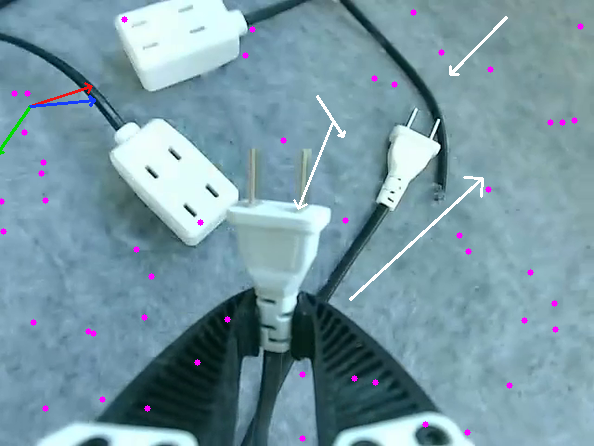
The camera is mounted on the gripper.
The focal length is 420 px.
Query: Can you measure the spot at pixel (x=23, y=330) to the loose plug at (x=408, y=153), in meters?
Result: 0.182 meters
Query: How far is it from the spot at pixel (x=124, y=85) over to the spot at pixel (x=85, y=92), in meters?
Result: 0.017 meters
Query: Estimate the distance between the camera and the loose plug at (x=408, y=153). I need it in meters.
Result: 0.201 meters
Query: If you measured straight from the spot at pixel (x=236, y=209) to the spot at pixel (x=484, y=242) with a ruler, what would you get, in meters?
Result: 0.145 meters
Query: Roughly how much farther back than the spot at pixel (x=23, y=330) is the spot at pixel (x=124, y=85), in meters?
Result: 0.030 meters
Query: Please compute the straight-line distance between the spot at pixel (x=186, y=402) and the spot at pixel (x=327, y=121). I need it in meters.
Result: 0.155 meters
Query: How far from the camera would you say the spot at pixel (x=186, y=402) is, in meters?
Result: 0.084 meters
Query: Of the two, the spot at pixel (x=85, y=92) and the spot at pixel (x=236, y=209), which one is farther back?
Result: the spot at pixel (x=85, y=92)
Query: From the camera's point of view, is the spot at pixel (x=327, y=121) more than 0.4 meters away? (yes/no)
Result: no
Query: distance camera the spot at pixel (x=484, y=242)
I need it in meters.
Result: 0.207 meters
